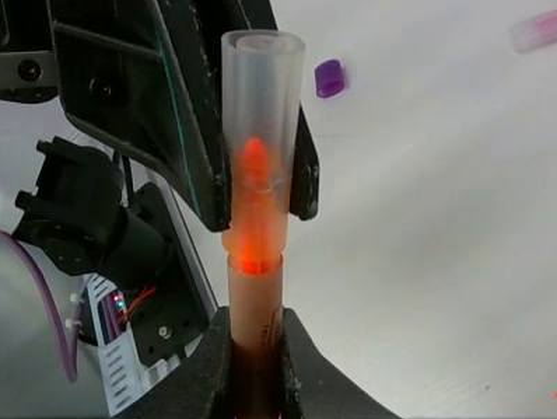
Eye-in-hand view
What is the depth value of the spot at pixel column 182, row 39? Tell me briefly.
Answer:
Depth: 9.7 cm.
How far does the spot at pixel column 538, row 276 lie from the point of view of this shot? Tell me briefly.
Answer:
The depth is 33.2 cm.
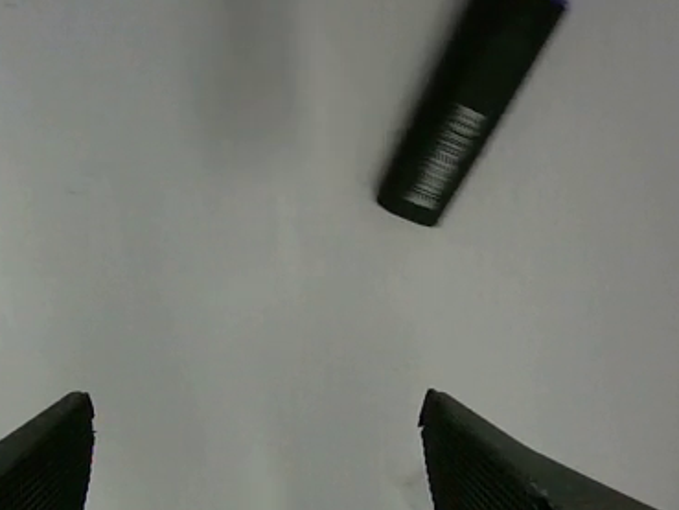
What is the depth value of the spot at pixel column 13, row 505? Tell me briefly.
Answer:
Depth: 9.4 cm.
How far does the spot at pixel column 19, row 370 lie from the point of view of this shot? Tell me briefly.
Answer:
The depth is 23.2 cm.
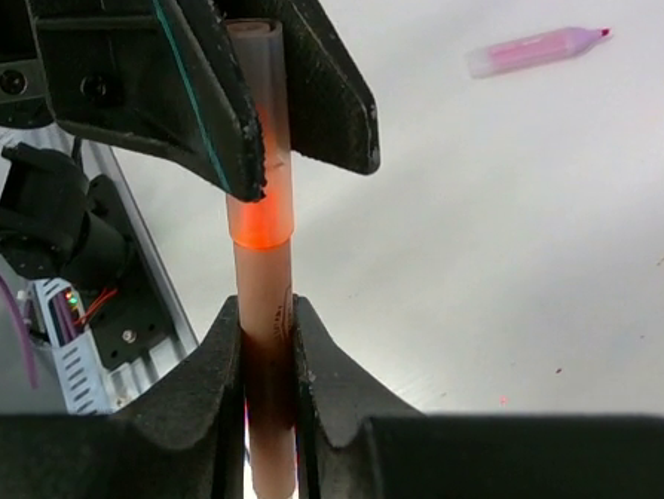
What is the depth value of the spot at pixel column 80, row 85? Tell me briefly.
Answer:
Depth: 12.0 cm.
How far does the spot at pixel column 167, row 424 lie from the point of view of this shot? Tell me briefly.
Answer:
The depth is 7.3 cm.
